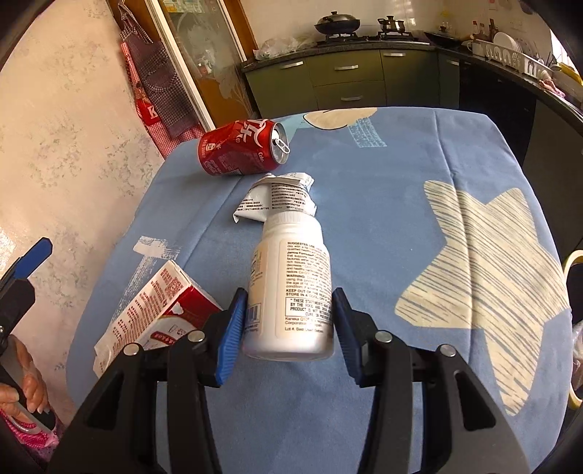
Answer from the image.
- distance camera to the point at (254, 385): 5.1 inches
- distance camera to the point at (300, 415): 4.3 inches
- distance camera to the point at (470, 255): 5.4 inches
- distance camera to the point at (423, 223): 6.7 inches
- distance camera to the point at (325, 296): 4.2 inches
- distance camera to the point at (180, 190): 12.8 inches
